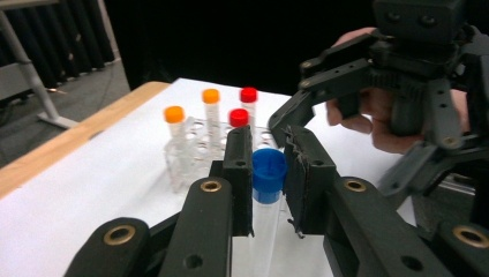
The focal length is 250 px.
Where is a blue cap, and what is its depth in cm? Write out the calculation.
Pixel: (269, 158)
Opposite edges: (269, 148), (269, 203)
Apparent span = 203 - 148 = 55 px
Physical span ~ 2.1 cm
Distance from the camera = focal length * physical span / apparent span = 250 * 2.1 / 55 = 9.5 cm
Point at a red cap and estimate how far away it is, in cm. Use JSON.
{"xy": [238, 114], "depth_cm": 25.2}
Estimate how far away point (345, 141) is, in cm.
42.4
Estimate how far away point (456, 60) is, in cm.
15.1
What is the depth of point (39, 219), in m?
0.30
